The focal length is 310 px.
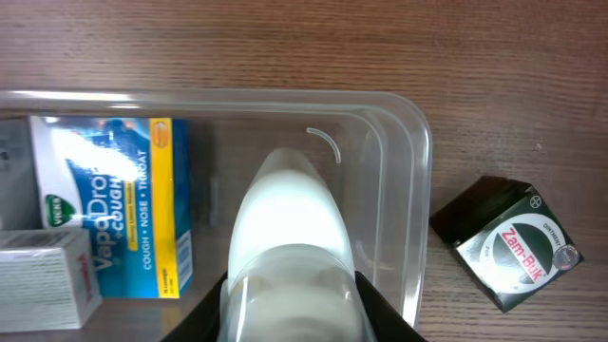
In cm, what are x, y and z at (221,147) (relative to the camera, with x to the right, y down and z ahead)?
(-5.4, -1.5, 20.9)

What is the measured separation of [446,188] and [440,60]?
3.46 inches

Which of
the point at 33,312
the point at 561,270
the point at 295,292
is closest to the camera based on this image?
the point at 295,292

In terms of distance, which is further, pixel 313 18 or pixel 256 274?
pixel 313 18

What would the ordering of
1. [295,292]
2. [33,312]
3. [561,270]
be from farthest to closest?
[561,270], [33,312], [295,292]

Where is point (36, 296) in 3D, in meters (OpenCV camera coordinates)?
(-0.138, 0.066, 0.159)

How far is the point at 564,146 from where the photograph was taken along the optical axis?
21.4 cm

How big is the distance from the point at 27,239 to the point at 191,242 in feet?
0.292

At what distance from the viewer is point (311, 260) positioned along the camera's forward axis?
77 millimetres

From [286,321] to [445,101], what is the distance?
193 millimetres

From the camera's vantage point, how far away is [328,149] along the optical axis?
211 millimetres

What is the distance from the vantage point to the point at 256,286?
71 millimetres

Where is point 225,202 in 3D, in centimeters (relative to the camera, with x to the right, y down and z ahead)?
(-5.3, 2.3, 21.5)

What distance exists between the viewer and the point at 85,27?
0.197 metres

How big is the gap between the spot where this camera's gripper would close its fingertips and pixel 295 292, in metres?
0.028

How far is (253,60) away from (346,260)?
6.17 inches

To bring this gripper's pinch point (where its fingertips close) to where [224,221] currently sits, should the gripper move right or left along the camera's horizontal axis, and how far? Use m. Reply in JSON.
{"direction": "left", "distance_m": 0.054}

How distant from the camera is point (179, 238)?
0.617 ft

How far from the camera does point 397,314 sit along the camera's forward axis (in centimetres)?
6.4

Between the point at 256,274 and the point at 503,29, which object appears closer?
the point at 256,274

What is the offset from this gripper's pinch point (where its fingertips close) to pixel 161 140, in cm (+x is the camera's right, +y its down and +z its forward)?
(-8.0, -5.2, 8.0)

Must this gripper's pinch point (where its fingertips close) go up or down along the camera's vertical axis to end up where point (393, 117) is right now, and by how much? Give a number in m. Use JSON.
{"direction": "up", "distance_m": 0.065}

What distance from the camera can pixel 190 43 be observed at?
19.9 cm

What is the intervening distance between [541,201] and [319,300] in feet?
0.629

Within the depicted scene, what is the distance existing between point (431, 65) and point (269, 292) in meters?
0.192

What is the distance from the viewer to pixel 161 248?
0.600ft
